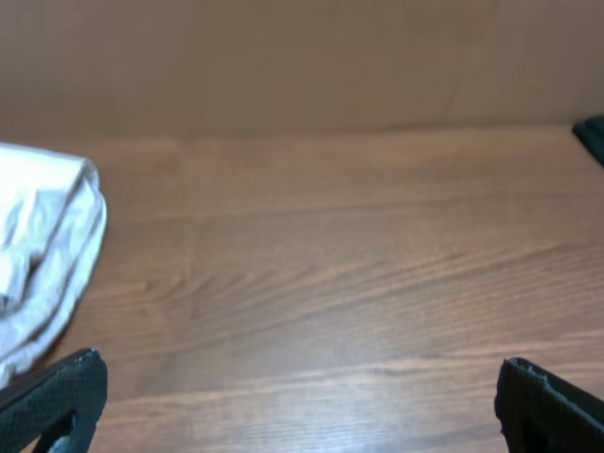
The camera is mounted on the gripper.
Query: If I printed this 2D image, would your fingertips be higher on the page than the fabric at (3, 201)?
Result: No.
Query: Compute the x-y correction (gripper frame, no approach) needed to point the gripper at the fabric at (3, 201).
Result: In gripper coordinates, pointing the fingers straight at the fabric at (3, 201) calls for a shift of 27.6cm left and 7.0cm down.
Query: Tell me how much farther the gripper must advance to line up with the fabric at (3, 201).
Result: Along the tool axis, the fabric at (3, 201) sits beyond the tool tip by 27.1cm.
